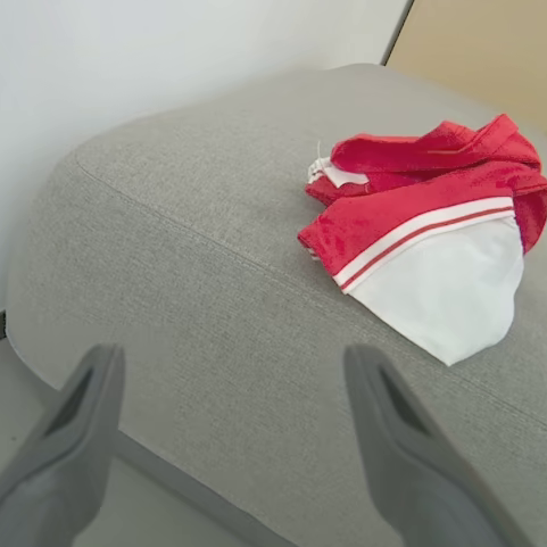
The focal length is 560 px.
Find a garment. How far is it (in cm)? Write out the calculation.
Pixel: (424, 231)
Edges: (367, 306), (505, 116)
Size in the image = √((505 - 367)² + (306 - 116)²) = 235 px
Physical size ≈ 17.9 cm
Distance = focal length × physical size / size in the image = 560 × 17.9 / 235 = 42.7 cm
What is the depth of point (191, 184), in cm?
45.5
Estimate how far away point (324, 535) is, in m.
0.451
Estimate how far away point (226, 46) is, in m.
0.820
